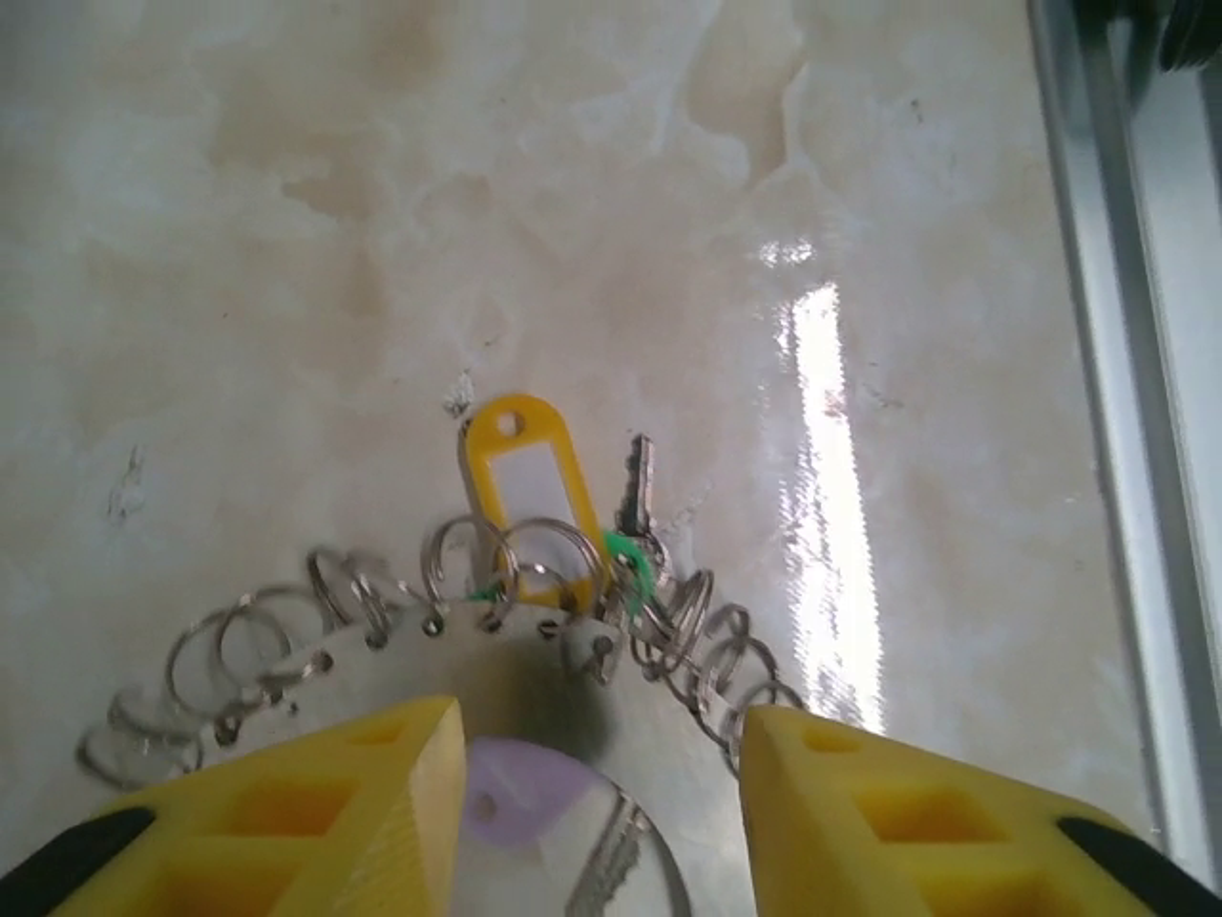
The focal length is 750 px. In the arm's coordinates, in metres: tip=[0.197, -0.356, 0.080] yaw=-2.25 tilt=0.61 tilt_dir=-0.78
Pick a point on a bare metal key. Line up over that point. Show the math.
Bare metal key: at (636, 488)
Where the gripper would land: (580, 674)
Error right in the image ~ 0.012 m
Error up in the image ~ 0.039 m
Image right, in the arm's axes = (cos(yaw), sin(yaw)) = (cos(-2.25), sin(-2.25)) = (-0.628, -0.778)
Image up, in the arm's axes = (-sin(yaw), cos(yaw)) = (0.778, -0.628)
Move = error right * image right + error up * image up = 0.012 * (-0.628, -0.778) + 0.039 * (0.778, -0.628) = (0.023, -0.034) m
Goal = tip + move = (0.197, -0.356) + (0.023, -0.034) = (0.220, -0.390) m
Distance to move = sqrt(0.023**2 + (-0.034)**2) = 0.041 m
Lined up to begin with (within 0.02 m)? 0.041 >= 0.02, so no
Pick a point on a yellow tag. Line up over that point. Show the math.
Yellow tag: at (520, 449)
Where the gripper would land: (580, 674)
Error right in the image ~ -0.013 m
Error up in the image ~ 0.047 m
Image right, in the arm's axes = (cos(yaw), sin(yaw)) = (cos(-2.25), sin(-2.25)) = (-0.628, -0.778)
Image up, in the arm's axes = (-sin(yaw), cos(yaw)) = (0.778, -0.628)
Move = error right * image right + error up * image up = -0.013 * (-0.628, -0.778) + 0.047 * (0.778, -0.628) = (0.045, -0.019) m
Goal = tip + move = (0.197, -0.356) + (0.045, -0.019) = (0.242, -0.375) m
Distance to move = sqrt(0.045**2 + (-0.019)**2) = 0.049 m
Lined up to begin with (within 0.02 m)? 0.049 >= 0.02, so no
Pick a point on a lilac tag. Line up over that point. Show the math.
Lilac tag: at (512, 793)
Where the gripper would land: (580, 674)
Error right in the image ~ -0.013 m
Error up in the image ~ -0.025 m
Image right, in the arm's axes = (cos(yaw), sin(yaw)) = (cos(-2.25), sin(-2.25)) = (-0.628, -0.778)
Image up, in the arm's axes = (-sin(yaw), cos(yaw)) = (0.778, -0.628)
Move = error right * image right + error up * image up = -0.013 * (-0.628, -0.778) + (-0.025) * (0.778, -0.628) = (-0.011, 0.026) m
Goal = tip + move = (0.197, -0.356) + (-0.011, 0.026) = (0.186, -0.330) m
Distance to move = sqrt((-0.011)**2 + 0.026**2) = 0.028 m
Lined up to begin with (within 0.02 m)? 0.028 >= 0.02, so no
